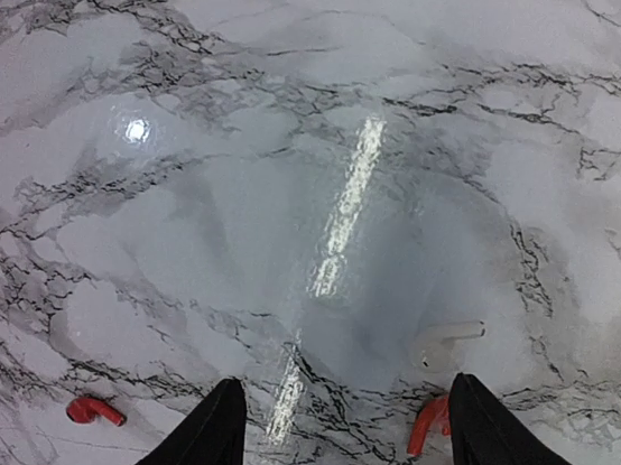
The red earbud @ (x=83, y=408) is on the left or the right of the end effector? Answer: Left
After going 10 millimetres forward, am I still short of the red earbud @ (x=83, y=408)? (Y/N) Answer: Y
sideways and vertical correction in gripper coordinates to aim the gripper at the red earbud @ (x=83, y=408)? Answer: 134 millimetres to the left / 70 millimetres down
